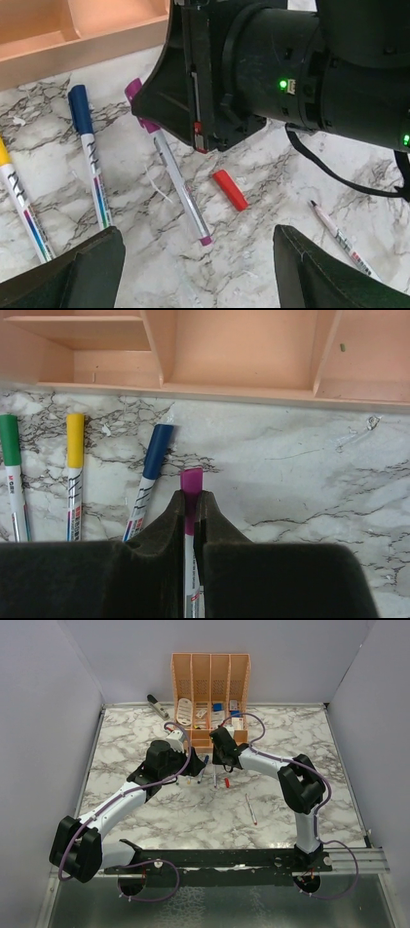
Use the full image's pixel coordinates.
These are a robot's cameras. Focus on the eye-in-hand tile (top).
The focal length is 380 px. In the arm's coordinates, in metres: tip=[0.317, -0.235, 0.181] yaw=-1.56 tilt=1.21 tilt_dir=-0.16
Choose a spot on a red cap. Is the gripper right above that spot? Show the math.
Red cap: pixel (230, 189)
Going straight down, the gripper lands at: (119, 268)
Error right in the picture ≈ 0.092 m
Error up in the picture ≈ 0.071 m
Picture right, in the arm's axes = (cos(yaw), sin(yaw)) = (cos(-1.56), sin(-1.56)) = (0.011, -1.000)
Picture up, in the arm's axes = (-sin(yaw), cos(yaw)) = (1.000, 0.011)
Move = error right × picture right + error up × picture up = 0.092 × (0.011, -1.000) + 0.071 × (1.000, 0.011) = (0.072, -0.091) m
Target = tip + move = (0.317, -0.235) + (0.072, -0.091) = (0.389, -0.326) m
Length of the move = √(0.072² + (-0.091)²) = 0.116 m
Lined up (within 0.02 m)? 0.116 ≥ 0.02, so no
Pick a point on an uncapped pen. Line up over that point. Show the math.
Uncapped pen: pixel (338, 238)
Going straight down, the gripper lands at: (119, 268)
Error right in the picture ≈ 0.217 m
Error up in the picture ≈ 0.037 m
Picture right, in the arm's axes = (cos(yaw), sin(yaw)) = (cos(-1.56), sin(-1.56)) = (0.011, -1.000)
Picture up, in the arm's axes = (-sin(yaw), cos(yaw)) = (1.000, 0.011)
Move = error right × picture right + error up × picture up = 0.217 × (0.011, -1.000) + 0.037 × (1.000, 0.011) = (0.039, -0.217) m
Target = tip + move = (0.317, -0.235) + (0.039, -0.217) = (0.356, -0.452) m
Length of the move = √(0.039² + (-0.217)²) = 0.220 m
Lined up before moving (within 0.02 m)? 0.220 ≥ 0.02, so no
